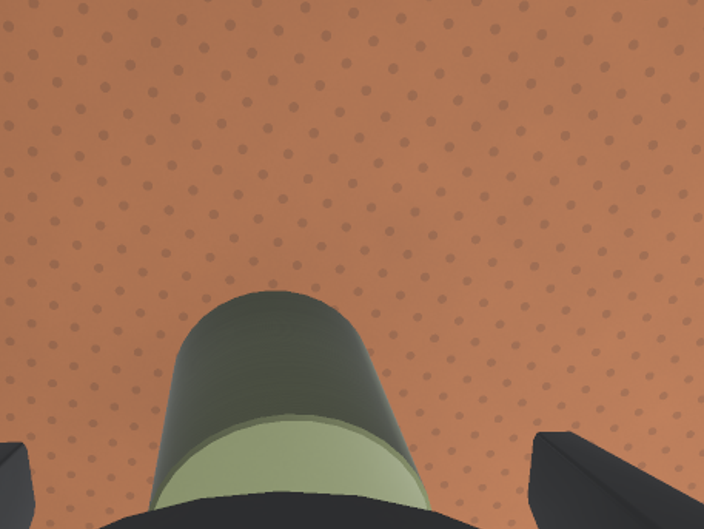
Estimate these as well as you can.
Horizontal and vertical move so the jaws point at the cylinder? 0.0 centimeters to the right, then 1.2 centimeters up
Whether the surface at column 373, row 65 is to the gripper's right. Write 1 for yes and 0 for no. 1
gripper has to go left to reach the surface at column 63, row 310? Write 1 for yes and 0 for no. 1
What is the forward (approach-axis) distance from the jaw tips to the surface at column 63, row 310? 7.0 centimeters
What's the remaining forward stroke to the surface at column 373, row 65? 7.3 centimeters
